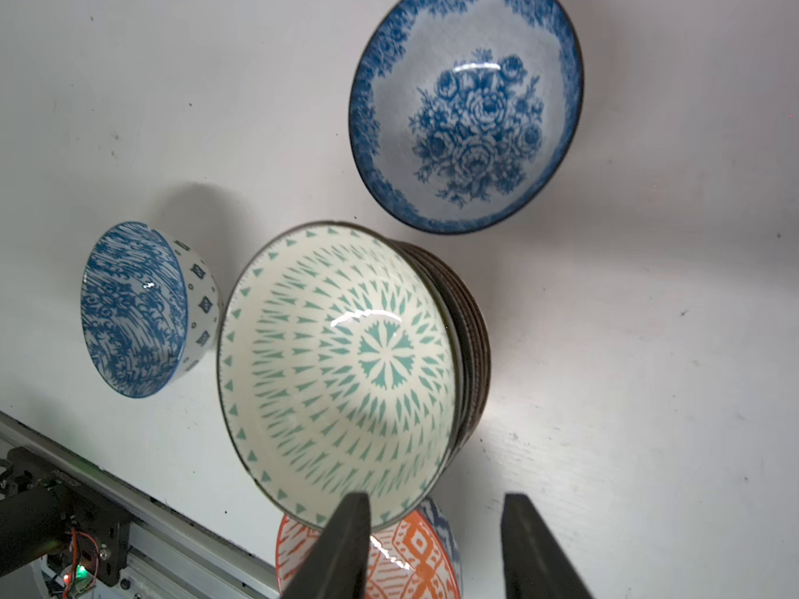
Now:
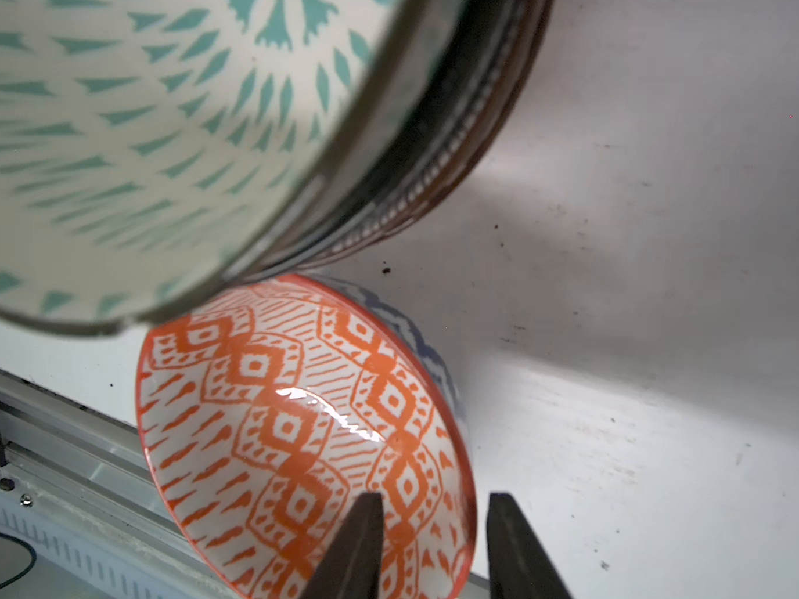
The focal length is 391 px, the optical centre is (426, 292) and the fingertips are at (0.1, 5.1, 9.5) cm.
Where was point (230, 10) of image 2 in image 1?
[361, 368]
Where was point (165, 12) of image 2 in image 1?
[334, 366]
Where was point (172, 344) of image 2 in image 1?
[300, 527]
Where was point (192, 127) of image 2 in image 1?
[342, 417]
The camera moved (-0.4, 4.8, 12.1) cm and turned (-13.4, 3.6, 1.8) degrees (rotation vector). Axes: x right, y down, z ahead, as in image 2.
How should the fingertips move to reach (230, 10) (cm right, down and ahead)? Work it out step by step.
Same point in image 1: (361, 368)
Lens distortion: small, but non-square pixels can throw off triangulation
Depth by eye ≈ 9.8 cm
Right of the camera ≈ -4.9 cm
Down from the camera ≈ -6.6 cm
Offset = (right, down, depth) - fingertips = (-4.9, -6.6, 9.8) - (0.1, 5.1, 9.5) = (-5.0, -11.7, 0.3) cm
Would closing now pinch that exact spot? no
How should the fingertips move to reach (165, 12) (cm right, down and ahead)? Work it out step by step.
Same point in image 1: (334, 366)
Lens distortion: small, but non-square pixels can throw off triangulation
Depth by eye ≈ 9.2 cm
Right of the camera ≈ -6.2 cm
Down from the camera ≈ -6.2 cm
Offset = (right, down, depth) - fingertips = (-6.2, -6.2, 9.2) - (0.1, 5.1, 9.5) = (-6.3, -11.3, -0.3) cm
Would closing now pinch that exact spot? no
